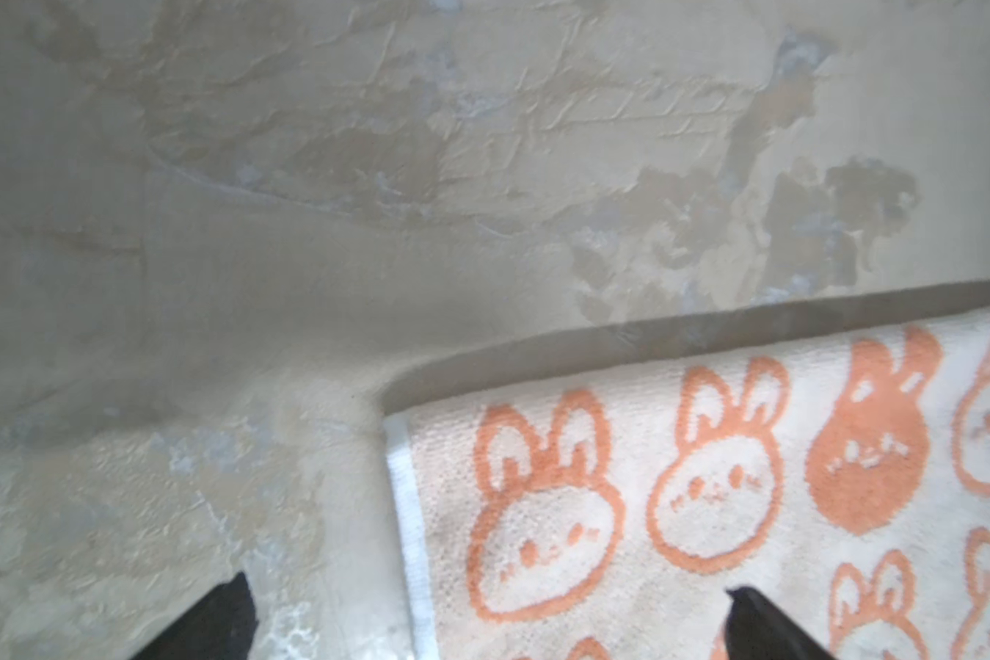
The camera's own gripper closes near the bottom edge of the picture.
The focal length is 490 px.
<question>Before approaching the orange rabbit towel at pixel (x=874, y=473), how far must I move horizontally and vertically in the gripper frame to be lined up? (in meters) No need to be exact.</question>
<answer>right: 0.14 m, down: 0.03 m</answer>
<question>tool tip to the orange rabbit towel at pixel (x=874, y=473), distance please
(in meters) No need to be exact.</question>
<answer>0.16 m</answer>
